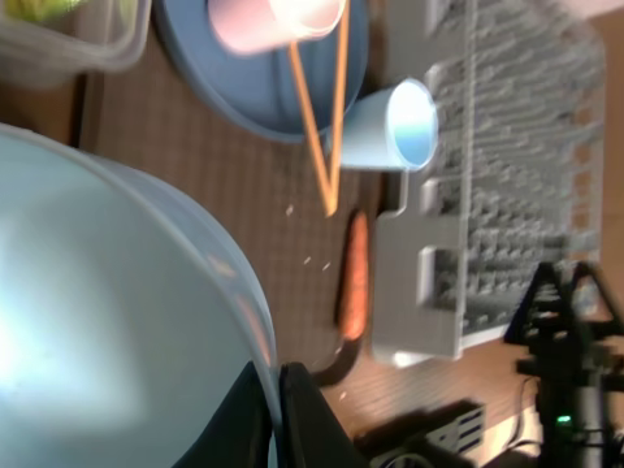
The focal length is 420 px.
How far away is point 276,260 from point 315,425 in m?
0.32

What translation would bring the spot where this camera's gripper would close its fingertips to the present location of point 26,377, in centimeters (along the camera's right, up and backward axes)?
(-8.4, -1.3, -3.5)

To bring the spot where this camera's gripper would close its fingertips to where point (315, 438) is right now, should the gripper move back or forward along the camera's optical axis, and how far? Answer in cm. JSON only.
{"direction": "back", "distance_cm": 3.2}

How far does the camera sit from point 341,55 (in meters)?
0.35

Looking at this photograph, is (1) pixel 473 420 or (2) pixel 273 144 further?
(1) pixel 473 420

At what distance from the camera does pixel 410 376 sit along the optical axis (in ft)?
1.79

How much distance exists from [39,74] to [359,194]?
31.4cm

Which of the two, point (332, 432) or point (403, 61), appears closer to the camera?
point (332, 432)

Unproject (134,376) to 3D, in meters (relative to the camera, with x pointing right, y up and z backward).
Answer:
(-0.059, -0.047, -0.134)

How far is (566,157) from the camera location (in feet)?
2.51

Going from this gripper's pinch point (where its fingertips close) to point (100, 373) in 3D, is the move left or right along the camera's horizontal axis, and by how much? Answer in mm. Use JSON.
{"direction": "left", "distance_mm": 61}

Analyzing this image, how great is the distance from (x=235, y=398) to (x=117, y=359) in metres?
0.08

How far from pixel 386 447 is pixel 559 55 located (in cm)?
62.6

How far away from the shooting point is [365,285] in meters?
0.44

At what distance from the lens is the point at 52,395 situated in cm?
13.1

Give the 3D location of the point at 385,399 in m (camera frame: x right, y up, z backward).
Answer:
(0.086, -0.197, -0.509)

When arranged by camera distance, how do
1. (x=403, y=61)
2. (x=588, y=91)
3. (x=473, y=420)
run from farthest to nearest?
(x=588, y=91)
(x=473, y=420)
(x=403, y=61)

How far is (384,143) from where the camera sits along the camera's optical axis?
36.2cm

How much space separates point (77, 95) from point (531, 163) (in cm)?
66.8

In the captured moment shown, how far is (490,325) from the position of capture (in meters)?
0.61

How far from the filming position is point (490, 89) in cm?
59.9

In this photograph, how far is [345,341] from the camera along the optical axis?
45.0 cm

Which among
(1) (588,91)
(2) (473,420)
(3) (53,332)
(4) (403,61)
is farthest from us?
(1) (588,91)

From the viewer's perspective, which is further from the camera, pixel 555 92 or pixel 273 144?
pixel 555 92

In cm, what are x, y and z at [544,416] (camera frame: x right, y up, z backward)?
(20.9, -16.6, -40.0)

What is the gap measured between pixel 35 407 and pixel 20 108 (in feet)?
0.62

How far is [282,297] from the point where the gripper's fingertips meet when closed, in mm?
294
